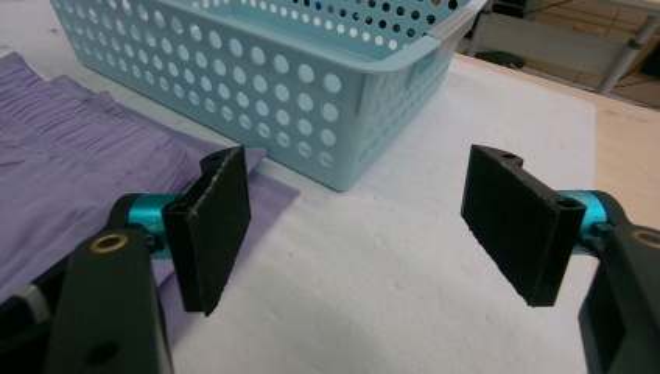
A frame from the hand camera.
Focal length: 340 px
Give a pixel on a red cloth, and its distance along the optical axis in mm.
no red cloth in this image
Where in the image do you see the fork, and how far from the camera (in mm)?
not in frame
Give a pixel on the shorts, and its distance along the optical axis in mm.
70,156, 165 millimetres
